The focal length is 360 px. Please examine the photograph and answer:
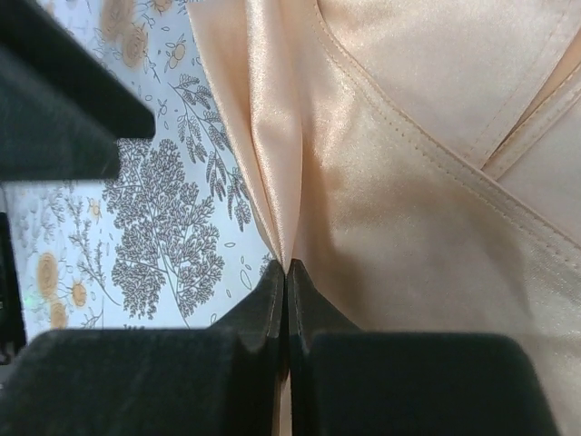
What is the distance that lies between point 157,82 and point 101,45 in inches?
3.33

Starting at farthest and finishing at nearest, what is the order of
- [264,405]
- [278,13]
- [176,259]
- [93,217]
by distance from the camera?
[93,217] → [176,259] → [278,13] → [264,405]

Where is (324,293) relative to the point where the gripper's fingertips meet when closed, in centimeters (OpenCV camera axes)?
(1.6, 1.2, 0.8)

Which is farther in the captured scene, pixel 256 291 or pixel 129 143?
pixel 129 143

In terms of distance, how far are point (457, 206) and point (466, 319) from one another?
0.132 ft

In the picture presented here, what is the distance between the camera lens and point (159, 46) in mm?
231

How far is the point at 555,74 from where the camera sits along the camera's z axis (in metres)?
0.114

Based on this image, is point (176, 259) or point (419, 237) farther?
point (176, 259)

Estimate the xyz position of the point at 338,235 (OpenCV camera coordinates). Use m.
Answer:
(0.020, 0.006, 0.154)

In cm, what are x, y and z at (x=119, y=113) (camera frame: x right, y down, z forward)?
(-7.3, -4.6, 15.1)

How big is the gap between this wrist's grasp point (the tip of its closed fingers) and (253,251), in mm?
36

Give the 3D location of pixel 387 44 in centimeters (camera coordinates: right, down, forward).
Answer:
(3.9, -7.2, 14.4)

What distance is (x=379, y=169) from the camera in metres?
0.144

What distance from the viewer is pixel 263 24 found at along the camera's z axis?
0.154m

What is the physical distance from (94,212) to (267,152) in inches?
7.30

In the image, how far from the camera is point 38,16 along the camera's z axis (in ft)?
0.437

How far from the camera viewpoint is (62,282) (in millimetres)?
288

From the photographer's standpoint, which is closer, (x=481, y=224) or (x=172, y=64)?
(x=481, y=224)

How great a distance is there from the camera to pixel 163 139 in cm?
22.4

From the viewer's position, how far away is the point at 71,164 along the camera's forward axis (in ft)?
0.325

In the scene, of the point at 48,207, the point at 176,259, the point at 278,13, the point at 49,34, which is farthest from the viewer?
the point at 48,207

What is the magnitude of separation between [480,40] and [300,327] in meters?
0.119

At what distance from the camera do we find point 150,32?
23.7 centimetres

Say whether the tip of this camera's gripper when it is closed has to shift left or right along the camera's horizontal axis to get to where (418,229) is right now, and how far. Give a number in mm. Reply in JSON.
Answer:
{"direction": "right", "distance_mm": 50}

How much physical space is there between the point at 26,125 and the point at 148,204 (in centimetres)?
13.9

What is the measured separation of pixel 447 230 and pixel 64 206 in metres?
0.292

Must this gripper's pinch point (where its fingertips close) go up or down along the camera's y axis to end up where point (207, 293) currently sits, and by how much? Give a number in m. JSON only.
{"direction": "down", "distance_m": 0.021}
